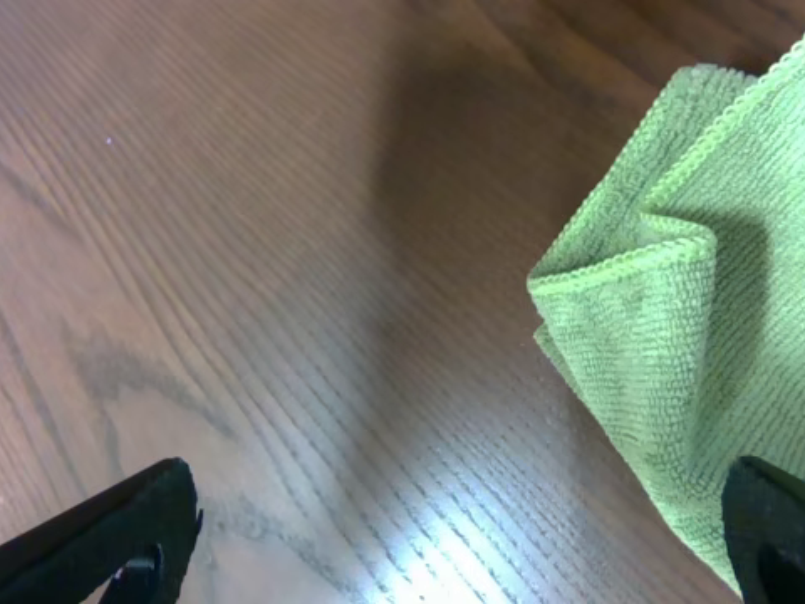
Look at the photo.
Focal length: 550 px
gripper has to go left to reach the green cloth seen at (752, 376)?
No.
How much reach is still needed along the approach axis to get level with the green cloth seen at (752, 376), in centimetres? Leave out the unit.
4.7
